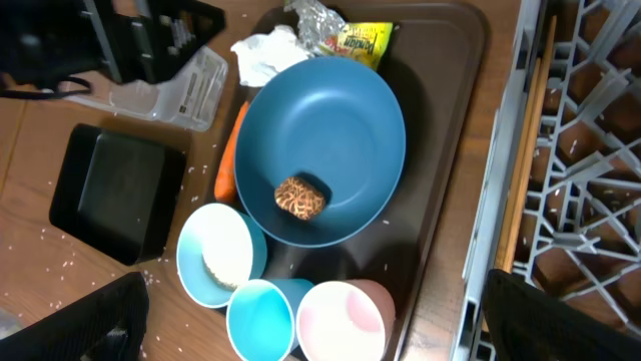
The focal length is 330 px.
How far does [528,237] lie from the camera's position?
274 millimetres

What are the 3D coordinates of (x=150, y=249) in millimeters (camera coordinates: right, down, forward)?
(-239, 101, 465)

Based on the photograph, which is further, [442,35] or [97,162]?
[97,162]

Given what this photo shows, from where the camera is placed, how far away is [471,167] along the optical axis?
1.028 feet

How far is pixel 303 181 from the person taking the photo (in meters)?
0.377

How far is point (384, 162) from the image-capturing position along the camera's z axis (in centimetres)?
34.3

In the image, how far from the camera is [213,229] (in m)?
0.413

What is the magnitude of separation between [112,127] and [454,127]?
0.587m

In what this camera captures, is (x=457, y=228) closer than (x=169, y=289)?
Yes

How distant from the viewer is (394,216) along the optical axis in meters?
0.338

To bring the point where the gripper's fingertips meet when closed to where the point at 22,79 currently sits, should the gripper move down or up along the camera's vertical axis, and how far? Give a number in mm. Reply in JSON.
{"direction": "up", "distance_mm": 101}

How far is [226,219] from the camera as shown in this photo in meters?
0.393

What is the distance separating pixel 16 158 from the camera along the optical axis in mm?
763

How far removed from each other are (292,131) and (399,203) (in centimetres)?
15.7

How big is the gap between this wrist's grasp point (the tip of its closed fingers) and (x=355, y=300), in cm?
18.4

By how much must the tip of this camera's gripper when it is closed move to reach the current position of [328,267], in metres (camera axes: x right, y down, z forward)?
(0.012, 0.064, 0.268)

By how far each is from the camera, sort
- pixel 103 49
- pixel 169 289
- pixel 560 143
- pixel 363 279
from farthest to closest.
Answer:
1. pixel 169 289
2. pixel 363 279
3. pixel 560 143
4. pixel 103 49

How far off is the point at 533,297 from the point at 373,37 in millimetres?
353

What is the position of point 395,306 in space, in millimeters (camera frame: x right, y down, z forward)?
(78, 127, 324)

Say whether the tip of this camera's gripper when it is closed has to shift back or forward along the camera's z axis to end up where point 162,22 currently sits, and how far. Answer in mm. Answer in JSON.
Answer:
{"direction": "forward", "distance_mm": 135}

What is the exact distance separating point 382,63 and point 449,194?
164mm

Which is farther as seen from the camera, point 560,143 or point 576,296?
point 560,143

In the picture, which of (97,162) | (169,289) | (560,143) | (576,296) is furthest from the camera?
(97,162)

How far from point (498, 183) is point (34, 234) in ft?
2.796

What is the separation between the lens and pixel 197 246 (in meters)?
0.425

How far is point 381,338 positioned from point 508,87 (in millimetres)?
205

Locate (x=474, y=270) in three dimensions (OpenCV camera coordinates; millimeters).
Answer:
(102, 60, 211)
